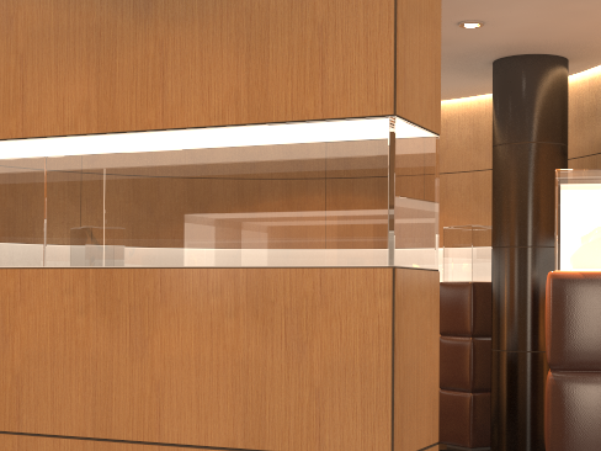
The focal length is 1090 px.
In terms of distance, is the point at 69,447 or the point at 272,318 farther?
the point at 69,447

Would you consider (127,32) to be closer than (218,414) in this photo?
No

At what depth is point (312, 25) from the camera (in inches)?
120

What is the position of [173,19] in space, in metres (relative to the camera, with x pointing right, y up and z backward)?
(-0.37, 0.60, -3.23)

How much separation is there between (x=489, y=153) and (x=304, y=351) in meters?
7.92

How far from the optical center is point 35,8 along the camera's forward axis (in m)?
3.44

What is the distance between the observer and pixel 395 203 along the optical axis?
2.92 metres

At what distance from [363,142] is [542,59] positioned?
6190 millimetres

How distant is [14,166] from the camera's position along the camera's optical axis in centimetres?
344

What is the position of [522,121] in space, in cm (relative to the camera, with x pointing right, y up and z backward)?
(178, 83, -878)

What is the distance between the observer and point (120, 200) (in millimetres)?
3273

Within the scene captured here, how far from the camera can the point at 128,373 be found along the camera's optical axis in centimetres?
322

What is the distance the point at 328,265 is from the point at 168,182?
0.57 meters

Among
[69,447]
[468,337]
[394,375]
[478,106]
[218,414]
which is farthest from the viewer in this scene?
[478,106]

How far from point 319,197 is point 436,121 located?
0.49 metres

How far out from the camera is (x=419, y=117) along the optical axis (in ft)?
10.2

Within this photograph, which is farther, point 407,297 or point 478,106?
point 478,106

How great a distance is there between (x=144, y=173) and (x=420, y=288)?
2.89 feet

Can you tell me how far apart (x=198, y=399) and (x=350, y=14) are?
1162mm

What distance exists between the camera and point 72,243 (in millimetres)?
3336

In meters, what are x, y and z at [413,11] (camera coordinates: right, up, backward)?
(0.31, 0.59, -3.06)

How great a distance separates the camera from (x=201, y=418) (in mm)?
3110

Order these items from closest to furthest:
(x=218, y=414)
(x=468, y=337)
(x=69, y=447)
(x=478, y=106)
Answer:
(x=218, y=414) < (x=69, y=447) < (x=468, y=337) < (x=478, y=106)
